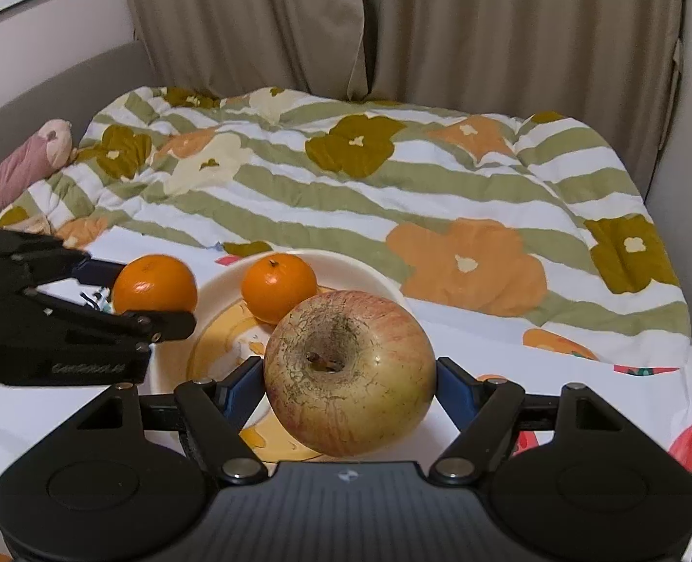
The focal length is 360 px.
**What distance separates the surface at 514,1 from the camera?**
29.5 in

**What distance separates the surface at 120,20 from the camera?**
43.2 in

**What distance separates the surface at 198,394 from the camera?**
3.4 in

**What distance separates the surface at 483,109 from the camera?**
41.9 in

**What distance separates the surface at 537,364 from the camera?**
10.1 in

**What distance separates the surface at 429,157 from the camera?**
28.7 in

